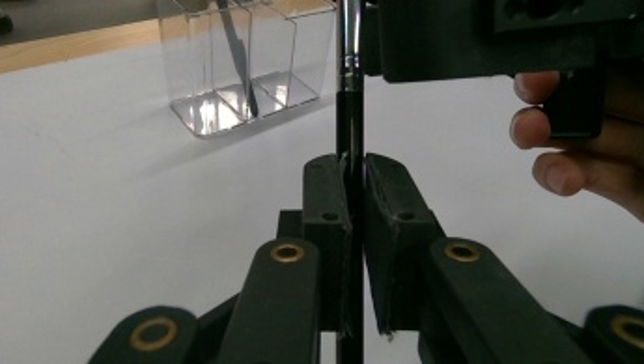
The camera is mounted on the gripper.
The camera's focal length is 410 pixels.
What is the range offset of point <71, 83> behind point <58, 353>, in m? Answer in a sentence.
=> That's about 0.149 metres.
What is the range offset of point <308, 32> behind point <631, 2>, in m? Answer in a sentence.
=> That's about 0.244 metres.
What is the range offset of point <518, 204> behind point <514, 21>, in m? Answer in a sentence.
=> That's about 0.241 metres.
Is point <391, 182> less than 0.04 metres from the camera?
=> Nope.
how far apart point <391, 182> and point <71, 83>
Measure in m. Tell me briefly.
=> approx 0.353 metres
